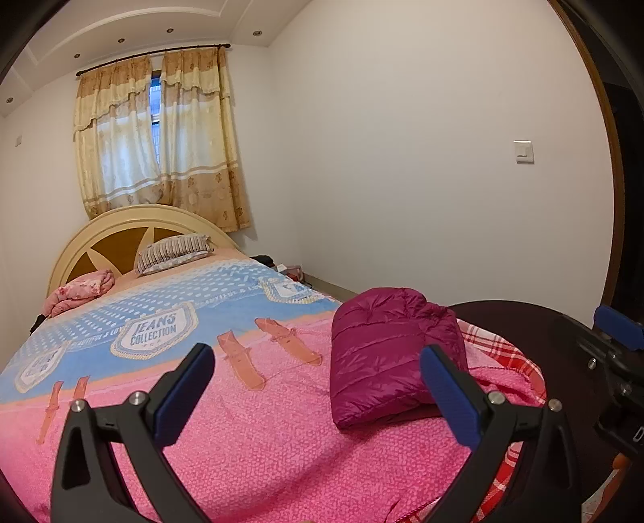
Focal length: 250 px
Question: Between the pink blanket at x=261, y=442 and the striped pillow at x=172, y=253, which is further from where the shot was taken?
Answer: That's the striped pillow.

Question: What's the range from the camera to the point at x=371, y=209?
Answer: 1.49 meters, roughly.

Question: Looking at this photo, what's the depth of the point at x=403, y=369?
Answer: About 0.31 meters.

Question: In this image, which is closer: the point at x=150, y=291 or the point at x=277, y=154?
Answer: Looks like the point at x=150, y=291.

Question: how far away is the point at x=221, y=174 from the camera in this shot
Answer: Estimated at 1.80 meters.

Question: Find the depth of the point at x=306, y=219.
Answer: It's 2.12 meters away.

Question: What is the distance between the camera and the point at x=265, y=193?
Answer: 2.09 meters.

